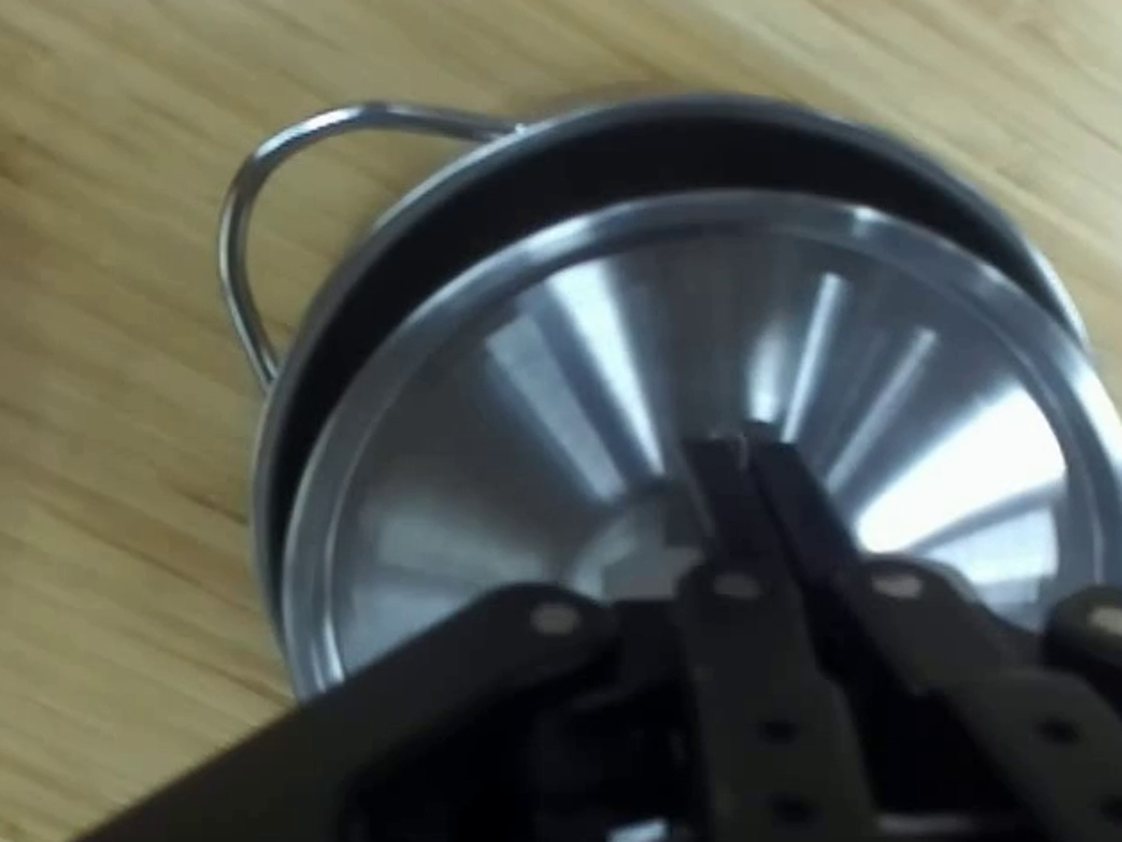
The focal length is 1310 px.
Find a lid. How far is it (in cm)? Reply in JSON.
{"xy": [694, 314], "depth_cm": 17.2}
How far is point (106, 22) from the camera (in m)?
0.209
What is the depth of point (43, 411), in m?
0.234
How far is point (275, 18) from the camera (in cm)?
20.9
